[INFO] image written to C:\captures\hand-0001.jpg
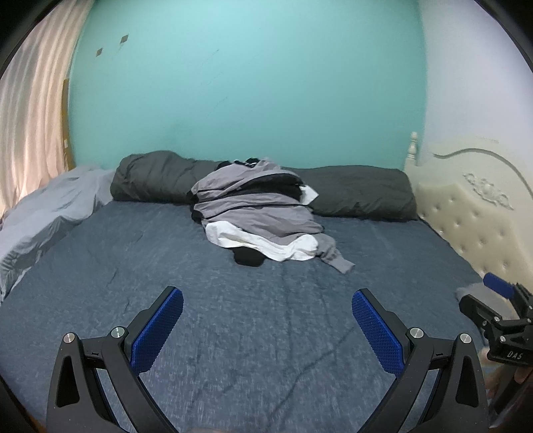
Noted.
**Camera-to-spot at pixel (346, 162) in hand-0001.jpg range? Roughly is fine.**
Roughly 1244 millimetres.

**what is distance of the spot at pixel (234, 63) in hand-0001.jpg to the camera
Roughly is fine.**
About 957 millimetres from the camera.

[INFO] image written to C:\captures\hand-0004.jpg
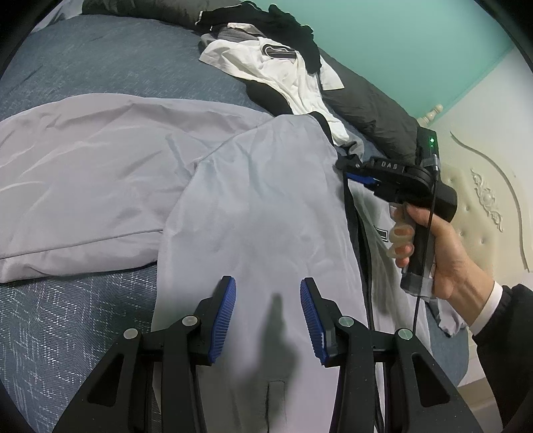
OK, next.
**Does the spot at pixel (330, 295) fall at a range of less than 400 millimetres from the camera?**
yes

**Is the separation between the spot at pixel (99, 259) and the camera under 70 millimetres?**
no

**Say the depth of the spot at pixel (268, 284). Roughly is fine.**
Depth: 141 millimetres.

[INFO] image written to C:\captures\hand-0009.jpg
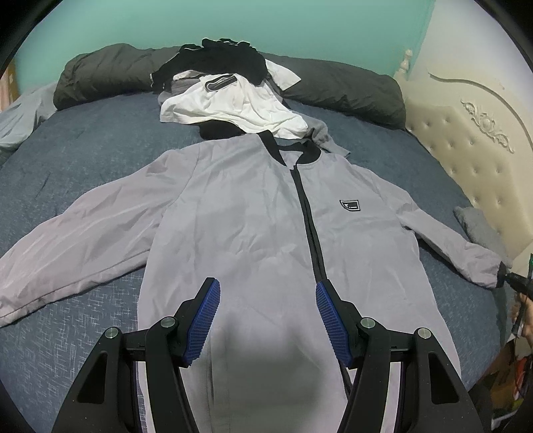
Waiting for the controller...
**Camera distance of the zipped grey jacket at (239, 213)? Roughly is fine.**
Roughly 305 millimetres.

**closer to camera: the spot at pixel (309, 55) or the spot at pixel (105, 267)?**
The spot at pixel (105, 267).

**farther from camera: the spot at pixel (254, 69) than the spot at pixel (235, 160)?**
yes

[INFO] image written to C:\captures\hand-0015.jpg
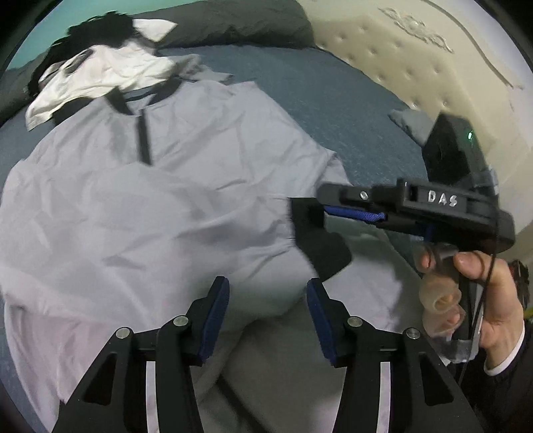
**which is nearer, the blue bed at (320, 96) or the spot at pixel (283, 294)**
That's the spot at pixel (283, 294).

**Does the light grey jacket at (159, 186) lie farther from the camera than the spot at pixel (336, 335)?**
yes

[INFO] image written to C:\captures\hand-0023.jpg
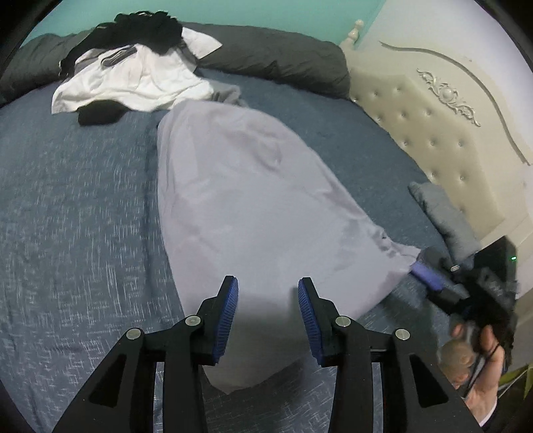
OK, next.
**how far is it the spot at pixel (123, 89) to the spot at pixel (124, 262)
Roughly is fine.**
Just about 396 millimetres.

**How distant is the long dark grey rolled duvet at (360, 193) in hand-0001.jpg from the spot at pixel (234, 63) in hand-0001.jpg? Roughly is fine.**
The distance is about 1086 millimetres.

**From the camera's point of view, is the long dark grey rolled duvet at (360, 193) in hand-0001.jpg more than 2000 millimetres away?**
no

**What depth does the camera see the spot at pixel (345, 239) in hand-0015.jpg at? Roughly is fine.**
200 millimetres, roughly.

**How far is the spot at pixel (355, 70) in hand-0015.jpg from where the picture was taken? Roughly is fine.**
It's roughly 660 millimetres from the lens.

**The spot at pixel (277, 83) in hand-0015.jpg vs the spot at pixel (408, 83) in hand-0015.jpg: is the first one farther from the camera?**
no

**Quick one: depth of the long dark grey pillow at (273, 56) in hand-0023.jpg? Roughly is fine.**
607 millimetres, roughly.

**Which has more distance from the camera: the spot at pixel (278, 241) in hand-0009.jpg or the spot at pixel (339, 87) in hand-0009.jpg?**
The spot at pixel (339, 87) in hand-0009.jpg is deeper.

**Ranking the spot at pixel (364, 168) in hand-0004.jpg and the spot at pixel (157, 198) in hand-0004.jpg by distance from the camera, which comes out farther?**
The spot at pixel (364, 168) in hand-0004.jpg is further away.

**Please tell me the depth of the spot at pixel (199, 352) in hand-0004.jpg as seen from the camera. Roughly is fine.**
That's 63 millimetres.

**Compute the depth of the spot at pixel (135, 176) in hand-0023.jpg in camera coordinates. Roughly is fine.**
Close to 228 millimetres.

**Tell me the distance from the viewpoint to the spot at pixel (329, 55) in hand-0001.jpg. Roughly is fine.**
Looks like 914 millimetres.

